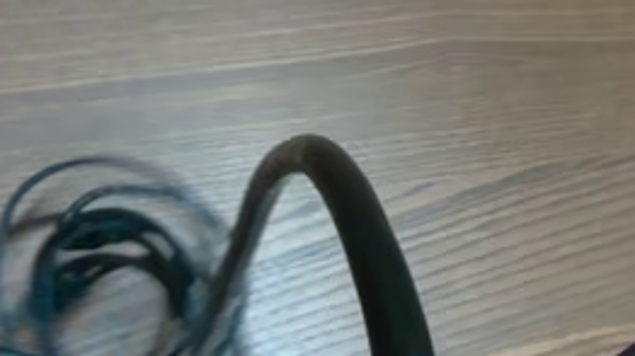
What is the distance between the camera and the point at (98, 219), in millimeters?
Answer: Around 478 millimeters
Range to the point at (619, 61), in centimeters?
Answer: Around 58.8 centimeters
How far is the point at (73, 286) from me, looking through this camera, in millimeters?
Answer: Around 465 millimeters
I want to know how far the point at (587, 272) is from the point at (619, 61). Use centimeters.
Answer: Around 17.5 centimeters
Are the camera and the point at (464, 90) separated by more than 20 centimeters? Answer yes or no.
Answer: Yes
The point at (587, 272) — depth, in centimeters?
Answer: Around 52.8 centimeters
